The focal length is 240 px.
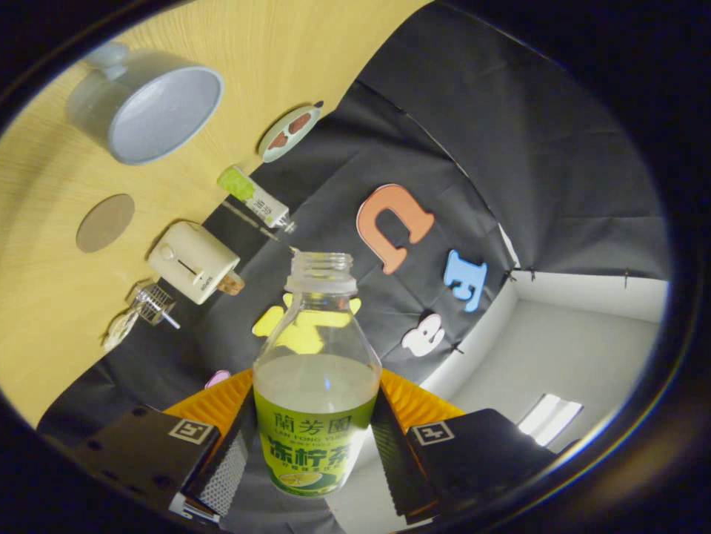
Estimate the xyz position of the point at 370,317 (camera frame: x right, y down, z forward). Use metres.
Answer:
(0.064, 0.225, 0.929)

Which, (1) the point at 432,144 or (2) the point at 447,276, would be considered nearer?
(1) the point at 432,144

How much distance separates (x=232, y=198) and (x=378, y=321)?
29.60 inches

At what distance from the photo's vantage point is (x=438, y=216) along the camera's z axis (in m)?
0.929

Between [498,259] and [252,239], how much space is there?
1.226 metres

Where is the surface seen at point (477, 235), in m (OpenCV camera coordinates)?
(0.604, -0.176, 1.052)

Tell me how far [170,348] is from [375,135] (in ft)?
3.882

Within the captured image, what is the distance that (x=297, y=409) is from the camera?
3.18 inches

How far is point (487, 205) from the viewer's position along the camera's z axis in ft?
3.397

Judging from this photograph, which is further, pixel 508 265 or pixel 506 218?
pixel 508 265

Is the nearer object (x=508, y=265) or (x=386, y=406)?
(x=386, y=406)

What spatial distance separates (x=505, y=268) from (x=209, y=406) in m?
1.511

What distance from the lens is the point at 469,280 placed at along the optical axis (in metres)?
1.111

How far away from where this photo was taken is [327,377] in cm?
8.9

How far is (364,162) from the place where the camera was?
748 mm

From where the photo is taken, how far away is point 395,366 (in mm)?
1076

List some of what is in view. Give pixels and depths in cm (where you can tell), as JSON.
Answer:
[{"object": "round coaster", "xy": [105, 222]}, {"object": "table", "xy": [38, 297]}, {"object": "white toaster", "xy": [193, 261], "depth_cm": 39.1}, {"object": "bottle", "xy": [316, 386], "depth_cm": 8.6}, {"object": "cup", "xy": [152, 111]}]

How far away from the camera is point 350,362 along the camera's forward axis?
0.097 meters
